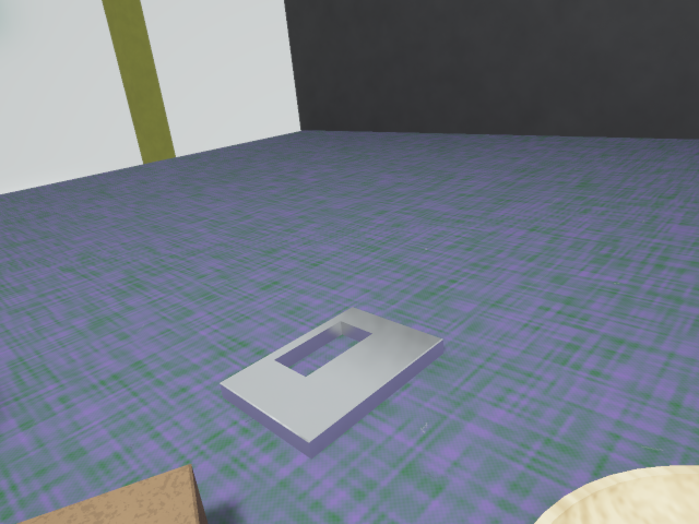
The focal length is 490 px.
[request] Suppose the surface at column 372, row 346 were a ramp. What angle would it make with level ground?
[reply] Roughly 0 deg.
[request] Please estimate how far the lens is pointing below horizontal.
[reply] Roughly 22 deg.
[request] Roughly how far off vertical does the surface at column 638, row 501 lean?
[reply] Roughly 46 deg.
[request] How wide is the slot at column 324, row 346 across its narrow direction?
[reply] Roughly 2.5 cm.
